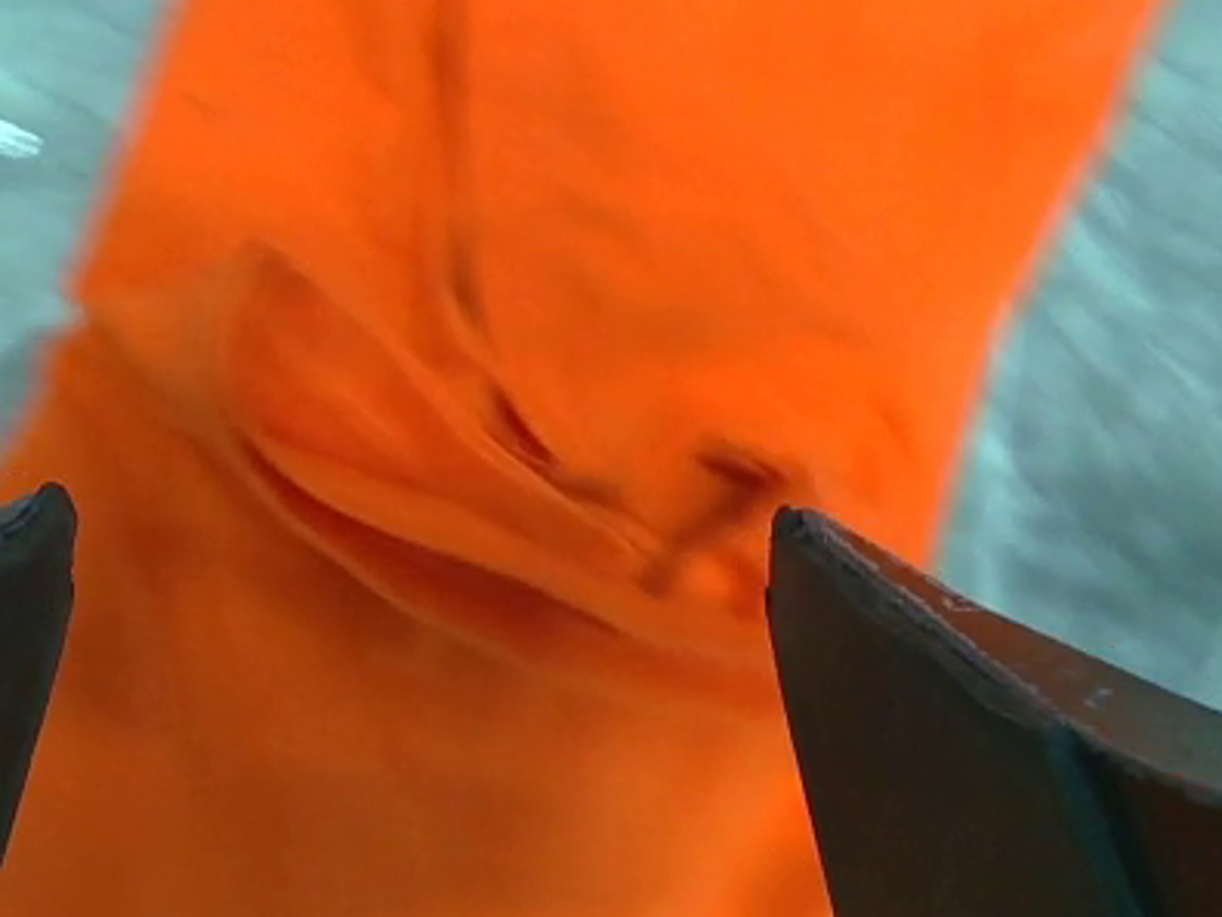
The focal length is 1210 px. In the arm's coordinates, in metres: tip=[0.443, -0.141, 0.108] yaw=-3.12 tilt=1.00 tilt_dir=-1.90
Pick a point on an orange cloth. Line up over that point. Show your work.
Orange cloth: at (671, 4)
Going straight down, the gripper lands at: (224, 491)
Error right in the image: about 0.082 m
Error up in the image: about 0.097 m
Image right, in the arm's axes = (cos(yaw), sin(yaw)) = (cos(-3.12), sin(-3.12)) = (-1.000, -0.022)
Image up, in the arm's axes = (-sin(yaw), cos(yaw)) = (0.022, -1.000)
Move = error right * image right + error up * image up = 0.082 * (-1.000, -0.022) + 0.097 * (0.022, -1.000) = (-0.080, -0.099) m
Target = tip + move = (0.443, -0.141) + (-0.080, -0.099) = (0.363, -0.240) m
Distance to move = sqrt((-0.080)^2 + (-0.099)^2) = 0.127 m
Lined up already (within 0.02 m)? 0.127 >= 0.02, so no
